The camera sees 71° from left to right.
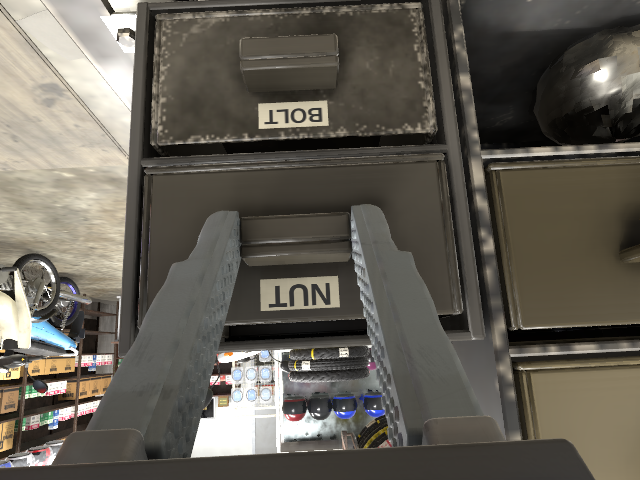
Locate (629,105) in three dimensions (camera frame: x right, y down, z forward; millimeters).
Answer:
(154, -67, 223)

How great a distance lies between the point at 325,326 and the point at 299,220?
0.583 feet

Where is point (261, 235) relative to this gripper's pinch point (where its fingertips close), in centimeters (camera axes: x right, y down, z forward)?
(-1.2, 0.3, -0.9)

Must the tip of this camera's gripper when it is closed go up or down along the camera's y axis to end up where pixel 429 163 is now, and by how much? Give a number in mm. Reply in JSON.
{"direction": "up", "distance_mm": 27}

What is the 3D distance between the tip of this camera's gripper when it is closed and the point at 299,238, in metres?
0.010

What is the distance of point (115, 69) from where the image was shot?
25.3cm

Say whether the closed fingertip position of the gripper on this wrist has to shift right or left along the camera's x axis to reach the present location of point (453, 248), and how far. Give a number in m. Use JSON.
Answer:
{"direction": "right", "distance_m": 0.061}

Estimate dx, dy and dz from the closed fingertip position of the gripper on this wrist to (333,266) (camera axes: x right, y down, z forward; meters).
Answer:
(0.014, 0.015, 0.006)

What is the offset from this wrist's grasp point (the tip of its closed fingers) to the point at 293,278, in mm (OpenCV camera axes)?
(-1, 19, 5)

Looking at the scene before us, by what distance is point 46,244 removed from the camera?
378.9cm

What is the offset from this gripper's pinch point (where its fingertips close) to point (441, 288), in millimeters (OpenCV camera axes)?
(56, 23, 4)

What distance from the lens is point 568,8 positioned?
0.220 m

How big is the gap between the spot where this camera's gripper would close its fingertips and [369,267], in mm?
51

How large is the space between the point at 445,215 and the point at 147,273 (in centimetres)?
12.0

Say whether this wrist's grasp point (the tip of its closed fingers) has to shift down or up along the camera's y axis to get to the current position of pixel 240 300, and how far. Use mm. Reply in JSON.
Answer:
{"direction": "down", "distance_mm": 27}

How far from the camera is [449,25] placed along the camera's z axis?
20.5cm

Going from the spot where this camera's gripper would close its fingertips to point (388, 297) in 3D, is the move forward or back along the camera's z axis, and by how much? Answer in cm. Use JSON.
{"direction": "back", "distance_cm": 5.9}

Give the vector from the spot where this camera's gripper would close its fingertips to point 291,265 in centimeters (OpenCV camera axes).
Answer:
(-0.2, 1.4, 0.6)

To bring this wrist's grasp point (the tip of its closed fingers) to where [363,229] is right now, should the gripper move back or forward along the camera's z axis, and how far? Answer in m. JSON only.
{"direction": "back", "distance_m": 0.023}

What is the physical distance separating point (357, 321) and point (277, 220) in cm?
18.2
